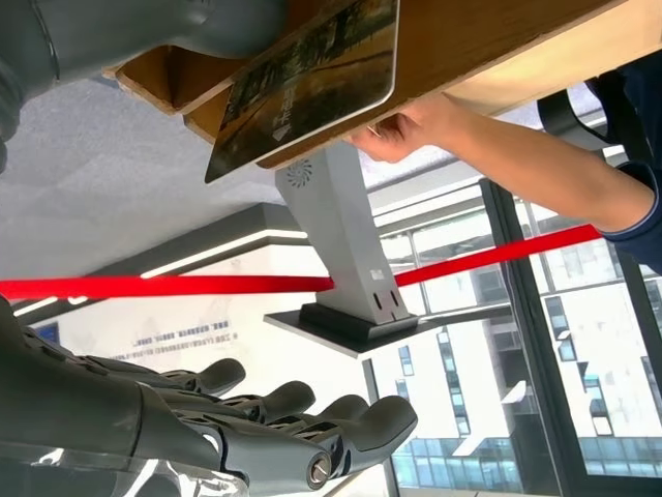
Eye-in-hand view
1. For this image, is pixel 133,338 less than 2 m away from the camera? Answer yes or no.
No
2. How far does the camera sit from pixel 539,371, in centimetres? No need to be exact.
It's 266 cm away.
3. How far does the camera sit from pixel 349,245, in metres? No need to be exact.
Around 1.17 m.
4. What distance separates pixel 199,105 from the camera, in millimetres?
137 mm.
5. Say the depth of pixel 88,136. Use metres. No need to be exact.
About 1.84 m from the camera.
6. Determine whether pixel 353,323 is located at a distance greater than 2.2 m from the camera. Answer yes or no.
No
